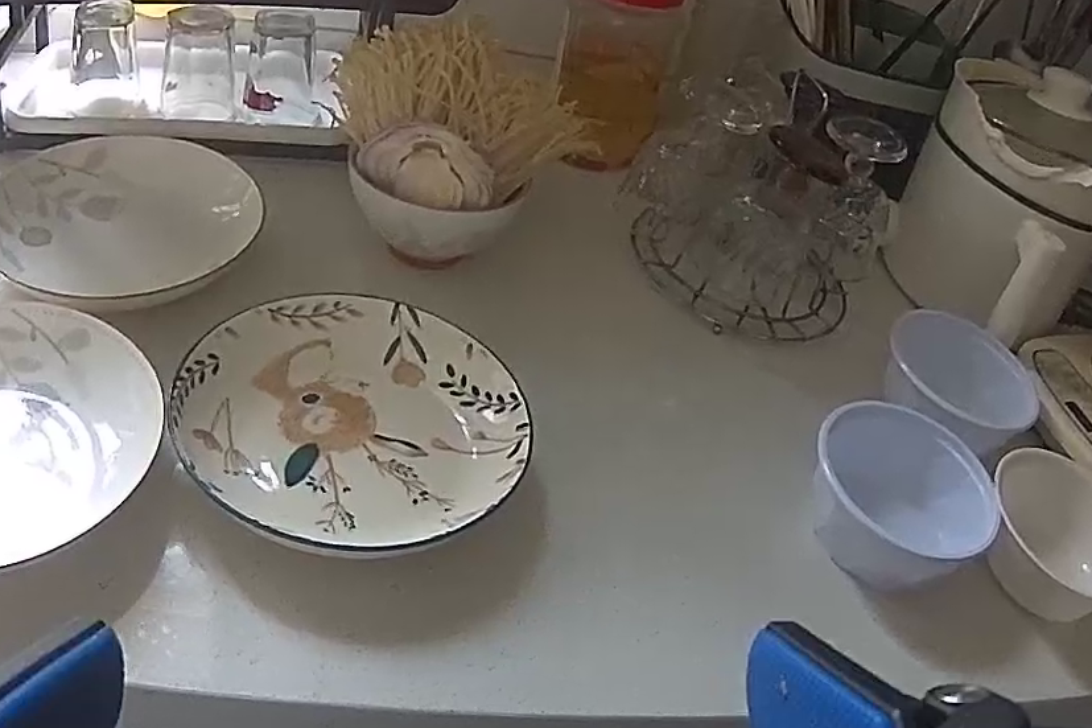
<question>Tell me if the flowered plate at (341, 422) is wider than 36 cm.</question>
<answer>Nope.</answer>
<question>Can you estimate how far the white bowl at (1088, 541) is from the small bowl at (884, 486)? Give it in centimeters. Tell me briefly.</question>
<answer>I'd say 15.2 cm.</answer>
